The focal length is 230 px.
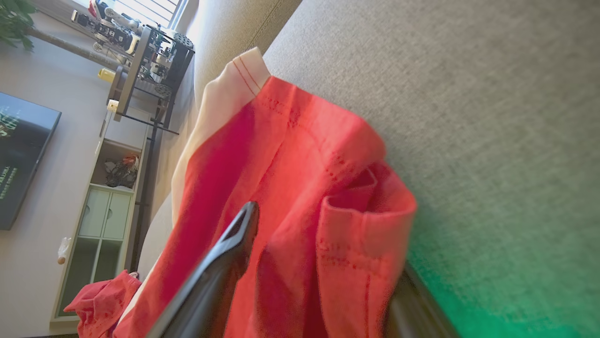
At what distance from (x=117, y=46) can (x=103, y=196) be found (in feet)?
4.48

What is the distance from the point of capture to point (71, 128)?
203.9cm

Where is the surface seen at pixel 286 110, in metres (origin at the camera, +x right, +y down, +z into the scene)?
(-0.007, -0.031, 0.124)

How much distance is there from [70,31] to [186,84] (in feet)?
5.21

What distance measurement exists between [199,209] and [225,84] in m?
0.07

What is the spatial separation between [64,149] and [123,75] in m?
0.87

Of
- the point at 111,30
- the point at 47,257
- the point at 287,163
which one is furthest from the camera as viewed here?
the point at 111,30

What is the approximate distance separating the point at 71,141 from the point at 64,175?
35.2cm

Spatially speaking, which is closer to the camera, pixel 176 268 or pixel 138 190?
pixel 176 268

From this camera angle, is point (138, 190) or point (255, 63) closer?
point (255, 63)

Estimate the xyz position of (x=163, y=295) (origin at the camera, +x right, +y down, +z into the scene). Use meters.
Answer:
(-0.074, 0.070, 0.124)

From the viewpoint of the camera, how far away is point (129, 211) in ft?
5.94

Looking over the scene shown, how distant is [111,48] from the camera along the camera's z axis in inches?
80.22

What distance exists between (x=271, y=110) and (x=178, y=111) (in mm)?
2353

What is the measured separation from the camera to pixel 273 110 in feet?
0.42

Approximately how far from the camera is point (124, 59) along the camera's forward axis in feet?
7.02

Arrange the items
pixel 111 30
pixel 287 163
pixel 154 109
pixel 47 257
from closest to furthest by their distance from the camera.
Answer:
pixel 287 163 → pixel 47 257 → pixel 111 30 → pixel 154 109

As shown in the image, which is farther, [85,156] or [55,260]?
[85,156]

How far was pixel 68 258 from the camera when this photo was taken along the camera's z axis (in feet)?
4.77

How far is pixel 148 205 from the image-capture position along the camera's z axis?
6.696 ft

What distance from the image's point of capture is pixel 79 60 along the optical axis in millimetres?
2384

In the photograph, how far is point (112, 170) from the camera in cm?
204.2

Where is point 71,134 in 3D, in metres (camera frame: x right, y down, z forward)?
(-2.065, -0.302, 2.017)
